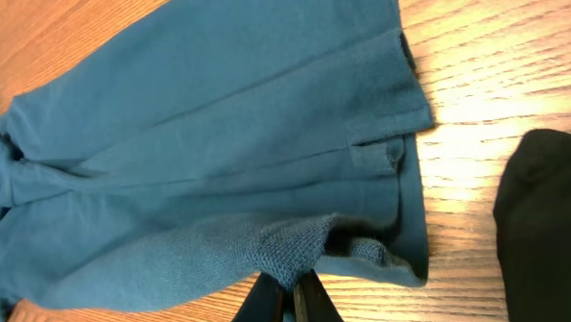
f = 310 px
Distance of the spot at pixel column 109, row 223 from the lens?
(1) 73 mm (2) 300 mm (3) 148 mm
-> 2
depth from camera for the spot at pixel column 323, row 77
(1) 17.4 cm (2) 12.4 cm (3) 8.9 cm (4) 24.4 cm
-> 1
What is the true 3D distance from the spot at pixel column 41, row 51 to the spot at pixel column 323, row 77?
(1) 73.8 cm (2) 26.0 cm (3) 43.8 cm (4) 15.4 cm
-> 3
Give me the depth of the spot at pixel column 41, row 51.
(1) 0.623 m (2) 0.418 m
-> 2
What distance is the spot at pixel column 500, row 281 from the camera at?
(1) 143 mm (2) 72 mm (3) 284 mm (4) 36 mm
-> 1
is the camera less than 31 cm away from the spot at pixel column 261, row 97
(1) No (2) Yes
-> 2
